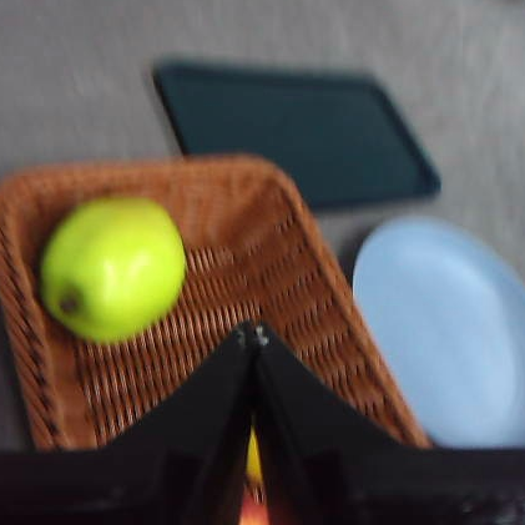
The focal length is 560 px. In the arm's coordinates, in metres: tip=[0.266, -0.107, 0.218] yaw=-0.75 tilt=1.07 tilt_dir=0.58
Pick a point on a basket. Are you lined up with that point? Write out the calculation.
Basket: at (306, 264)
Going straight down, the gripper lands at: (80, 517)
Gap right in the picture: about 0.106 m
Gap up in the picture: about 0.147 m
Picture right, in the arm's axes = (cos(yaw), sin(yaw)) = (cos(-0.75), sin(-0.75)) = (0.732, -0.682)
Picture up, in the arm's axes = (-sin(yaw), cos(yaw)) = (0.682, 0.732)
Move = gap right * picture right + gap up * picture up = 0.106 * (0.732, -0.682) + 0.147 * (0.682, 0.732) = (0.178, 0.035) m
Goal = tip + move = (0.266, -0.107) + (0.178, 0.035) = (0.444, -0.072) m
Distance to move = sqrt(0.178^2 + 0.035^2) = 0.181 m
Lined up (within 0.02 m)? 0.181 >= 0.02, so no
